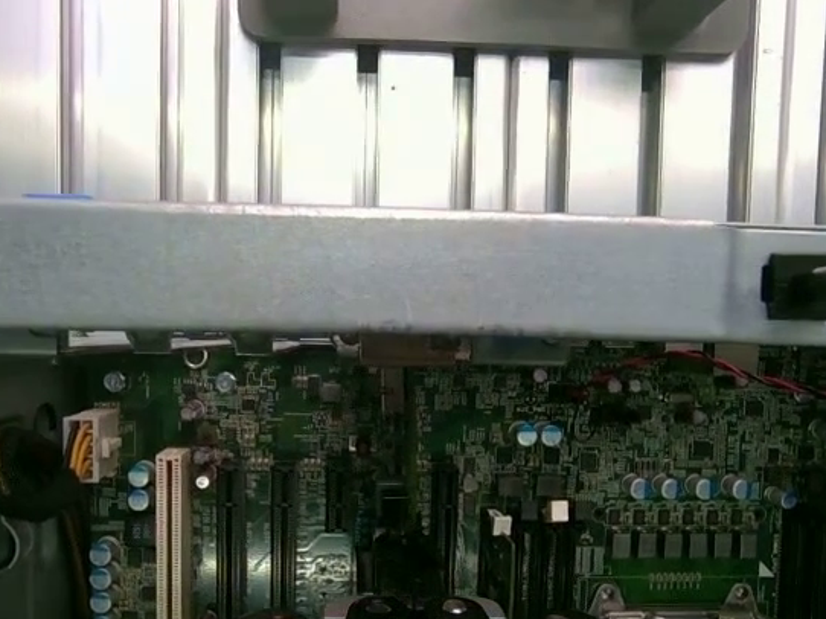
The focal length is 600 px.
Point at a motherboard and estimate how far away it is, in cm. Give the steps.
Pixel: (614, 482)
Edges: (91, 495), (781, 513)
Apparent size = sqrt((781 - 91)^2 + (513 - 495)^2) = 690 px
True size: about 27.2 cm
Depth = focal length * true size / apparent size = 600 * 27.2 / 690 = 23.7 cm
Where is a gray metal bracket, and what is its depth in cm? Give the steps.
Pixel: (672, 28)
Edges: (244, 28), (749, 28)
Apparent size = 749 - 244 = 505 px
True size: about 20.6 cm
Depth = focal length * true size / apparent size = 600 * 20.6 / 505 = 24.5 cm
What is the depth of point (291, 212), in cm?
7.8
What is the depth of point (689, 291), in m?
0.081
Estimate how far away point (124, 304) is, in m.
0.078
